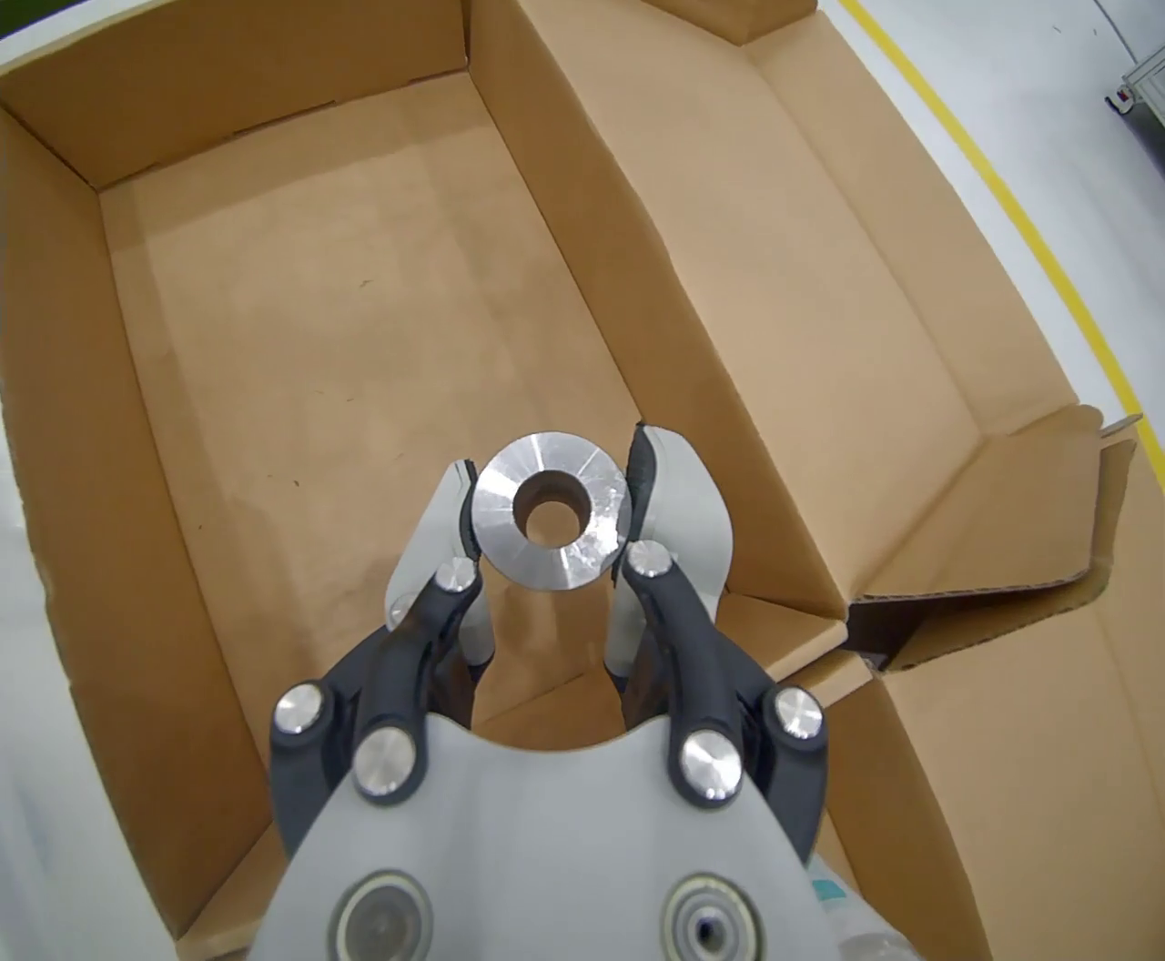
Operator: Hey, can you tell me if the short metal cylinder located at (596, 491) is narrower than 2 centimeters?
A. Yes B. No
Robot: B
Operator: To be centred horizontally in the shot, must the box located at (257, 331) move to the right or to the left?
A. left B. right
Robot: B
Operator: To reach the short metal cylinder, which way would the box located at (257, 331) need to slide across the image, right or left?
A. left B. right
Robot: B
Operator: The box located at (257, 331) is the target. Does the short metal cylinder need to go farther from the camera or closer to it to reach it? Choose one.
A. closer B. farther
Robot: B
